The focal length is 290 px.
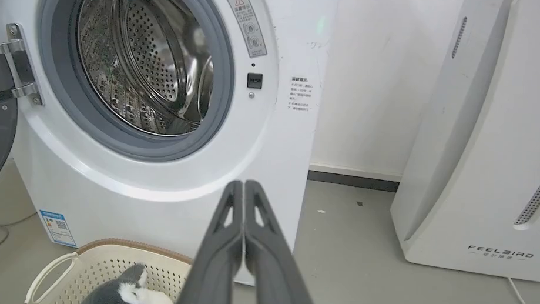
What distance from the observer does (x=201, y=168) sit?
0.515m

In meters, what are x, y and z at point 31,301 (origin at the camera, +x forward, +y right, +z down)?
(0.413, -0.392, 0.247)

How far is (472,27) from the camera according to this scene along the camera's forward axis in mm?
595

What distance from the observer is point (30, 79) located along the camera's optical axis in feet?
1.547

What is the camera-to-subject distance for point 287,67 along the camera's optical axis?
1.312 feet

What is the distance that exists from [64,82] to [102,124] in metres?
0.096

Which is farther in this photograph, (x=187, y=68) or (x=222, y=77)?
(x=187, y=68)

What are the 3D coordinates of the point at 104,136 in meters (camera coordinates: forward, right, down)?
(0.519, -0.312, -0.031)

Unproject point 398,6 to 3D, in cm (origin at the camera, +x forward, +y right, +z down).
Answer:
(79.5, 32.5, -37.2)

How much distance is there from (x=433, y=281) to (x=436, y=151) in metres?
0.325

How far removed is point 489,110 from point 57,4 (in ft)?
2.413

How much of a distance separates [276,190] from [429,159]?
1.378 ft

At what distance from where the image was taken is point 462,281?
73.1 cm

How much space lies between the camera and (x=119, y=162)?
0.537 m

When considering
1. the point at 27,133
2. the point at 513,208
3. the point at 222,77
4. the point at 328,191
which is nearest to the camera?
the point at 222,77

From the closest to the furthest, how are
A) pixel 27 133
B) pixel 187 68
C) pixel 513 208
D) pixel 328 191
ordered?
pixel 27 133 → pixel 513 208 → pixel 187 68 → pixel 328 191

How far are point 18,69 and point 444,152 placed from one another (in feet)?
2.731

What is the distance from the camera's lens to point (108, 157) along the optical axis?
1.757 feet

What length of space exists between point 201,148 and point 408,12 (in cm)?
65.9

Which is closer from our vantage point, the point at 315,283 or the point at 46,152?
the point at 46,152

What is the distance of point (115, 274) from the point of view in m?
0.569

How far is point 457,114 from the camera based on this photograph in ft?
2.006

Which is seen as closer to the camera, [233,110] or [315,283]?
[233,110]
